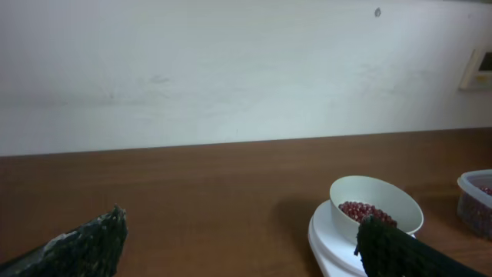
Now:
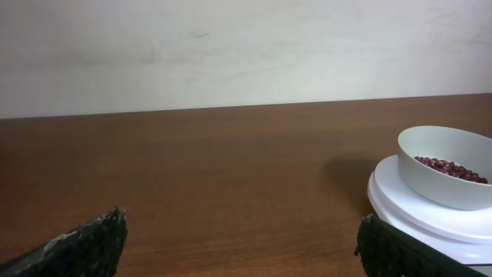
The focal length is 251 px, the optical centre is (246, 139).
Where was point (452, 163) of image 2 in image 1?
[373, 207]
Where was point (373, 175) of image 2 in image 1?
[312, 219]
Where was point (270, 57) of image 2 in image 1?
[227, 101]
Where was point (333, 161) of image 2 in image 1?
[281, 202]
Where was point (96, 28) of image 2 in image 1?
[53, 71]
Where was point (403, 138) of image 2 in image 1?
[334, 188]
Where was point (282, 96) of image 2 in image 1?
[239, 135]
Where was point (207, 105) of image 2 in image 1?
[167, 143]
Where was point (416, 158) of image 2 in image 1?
[344, 204]
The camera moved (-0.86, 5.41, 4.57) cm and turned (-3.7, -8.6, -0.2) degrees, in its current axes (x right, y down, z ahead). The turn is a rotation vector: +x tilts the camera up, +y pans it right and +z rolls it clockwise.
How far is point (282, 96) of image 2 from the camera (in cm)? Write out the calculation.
Match in image 1: (239, 135)
Lens distortion: small
Without the rotation = (239, 135) rotated by (3.7, 8.6, 0.2) degrees = (277, 119)
Parallax in y = 119 − 96 = 23 px
Pixels from centre = 119 − 139 = -20 px
Depth = (focal length × move down − pixels from centre × move ahead) / parallax = (251 × 5.41 − (-20) × 4.57) / 23 = (1357.91 − (-91.4)) / 23 = 1449.31 / 23 = 63.0 cm
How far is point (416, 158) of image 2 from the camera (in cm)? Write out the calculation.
Match in image 1: (344, 204)
Lens distortion: small
Without the rotation = (344, 204) rotated by (3.7, 8.6, 0.2) degrees = (388, 191)
Parallax in y = 191 − 158 = 33 px
Pixels from centre = 191 − 139 = 52 px
Depth = (focal length × move down − pixels from centre × move ahead) / parallax = (251 × 5.41 − 52 × 4.57) / 33 = (1357.91 − 237.64) / 33 = 1120.27 / 33 = 33.9 cm
